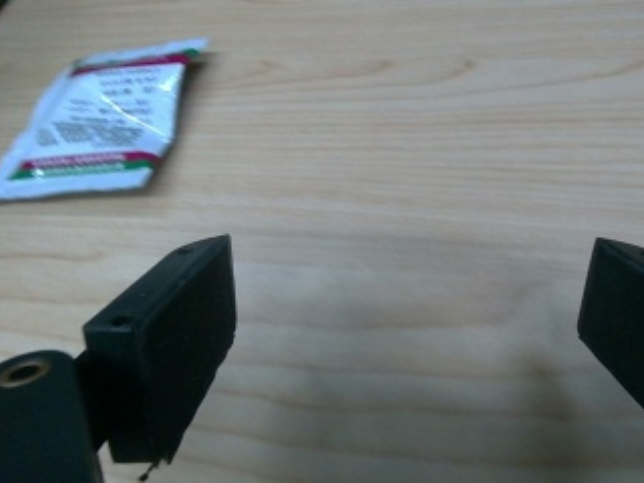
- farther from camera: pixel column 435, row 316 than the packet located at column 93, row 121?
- no
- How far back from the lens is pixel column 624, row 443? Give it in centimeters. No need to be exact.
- 10 cm
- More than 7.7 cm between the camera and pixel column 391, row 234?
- yes
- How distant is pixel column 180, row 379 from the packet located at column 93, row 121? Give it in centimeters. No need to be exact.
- 14 cm
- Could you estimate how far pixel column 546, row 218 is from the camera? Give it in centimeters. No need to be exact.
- 13 cm
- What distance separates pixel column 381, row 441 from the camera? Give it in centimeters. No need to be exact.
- 11 cm
